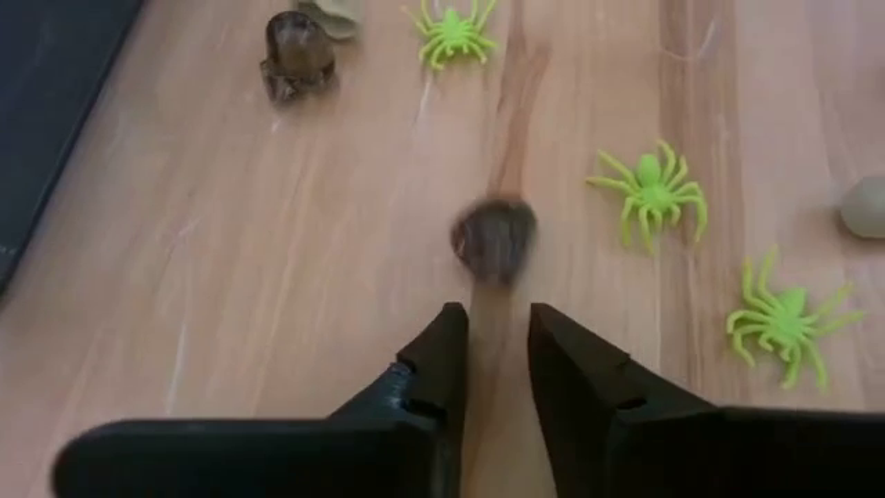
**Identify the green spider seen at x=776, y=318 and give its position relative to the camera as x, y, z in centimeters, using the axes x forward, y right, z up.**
(10.8, 8.0, -1.6)

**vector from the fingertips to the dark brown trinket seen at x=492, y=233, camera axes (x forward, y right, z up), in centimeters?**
(0.3, 0.2, 2.4)

